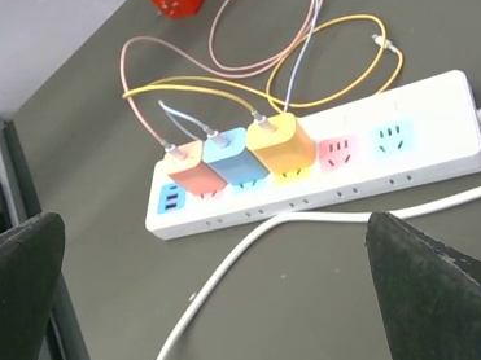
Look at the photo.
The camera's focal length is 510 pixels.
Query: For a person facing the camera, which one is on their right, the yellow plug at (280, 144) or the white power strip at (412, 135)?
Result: the yellow plug
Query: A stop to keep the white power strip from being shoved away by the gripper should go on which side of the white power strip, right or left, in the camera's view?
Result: right
